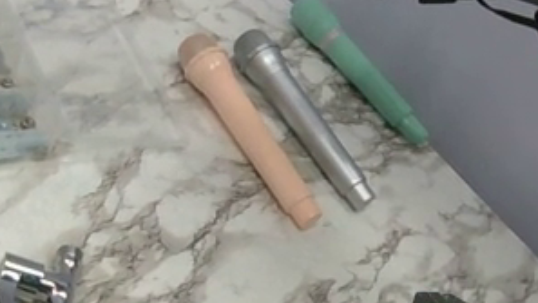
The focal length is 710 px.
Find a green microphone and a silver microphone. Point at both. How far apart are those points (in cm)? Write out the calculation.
Green microphone: pixel (314, 19), depth ≈ 88.2 cm
Silver microphone: pixel (261, 60), depth ≈ 77.1 cm
Offset in the image plane ≈ 10.4 cm
Depth offset = 88.2 − 77.1 = 11.1 cm
Distance = √(offset in the image plane² + depth offset²) = √(10.4² + 11.1²) = 15.2 cm
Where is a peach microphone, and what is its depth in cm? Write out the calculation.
Position in the image: (205, 64)
Edge pixels: (188, 38), (306, 227)
Span in pixels = √((306 − 188)² + (227 − 38)²) = 223 px
Real span ≈ 23.1 cm
Depth = focal length × real span / span in pixels = 710 × 23.1 / 223 = 73.5 cm
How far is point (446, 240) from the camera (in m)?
0.79
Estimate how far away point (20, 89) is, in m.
0.63
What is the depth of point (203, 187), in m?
0.67
